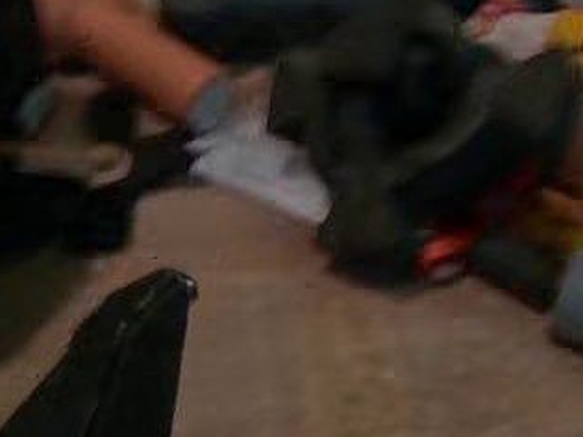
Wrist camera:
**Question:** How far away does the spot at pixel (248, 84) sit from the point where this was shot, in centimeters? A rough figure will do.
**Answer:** 33cm.

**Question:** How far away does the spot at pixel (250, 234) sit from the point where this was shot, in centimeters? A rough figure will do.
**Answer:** 27cm.

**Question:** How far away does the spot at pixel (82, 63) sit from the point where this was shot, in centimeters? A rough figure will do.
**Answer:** 34cm.

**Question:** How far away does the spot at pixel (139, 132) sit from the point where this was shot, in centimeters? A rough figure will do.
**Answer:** 32cm.

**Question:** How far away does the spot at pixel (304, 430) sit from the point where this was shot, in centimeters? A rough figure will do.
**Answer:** 21cm.

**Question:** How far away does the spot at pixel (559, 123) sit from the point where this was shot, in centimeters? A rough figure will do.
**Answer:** 22cm.

